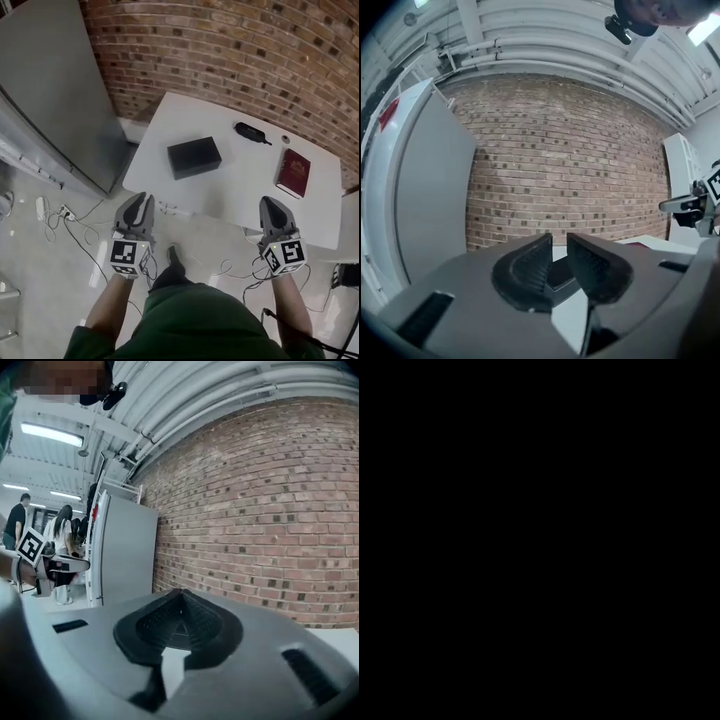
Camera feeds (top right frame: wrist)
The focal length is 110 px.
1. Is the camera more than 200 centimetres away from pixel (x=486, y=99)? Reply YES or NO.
NO.
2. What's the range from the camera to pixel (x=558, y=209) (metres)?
Approximately 0.754 metres.
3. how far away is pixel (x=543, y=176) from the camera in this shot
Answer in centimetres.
Approximately 79.1 centimetres.
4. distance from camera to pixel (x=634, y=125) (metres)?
Approximately 0.883 metres.
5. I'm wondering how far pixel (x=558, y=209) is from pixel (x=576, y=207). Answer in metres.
Approximately 0.137 metres.
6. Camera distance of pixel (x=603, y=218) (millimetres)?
Approximately 736 millimetres.
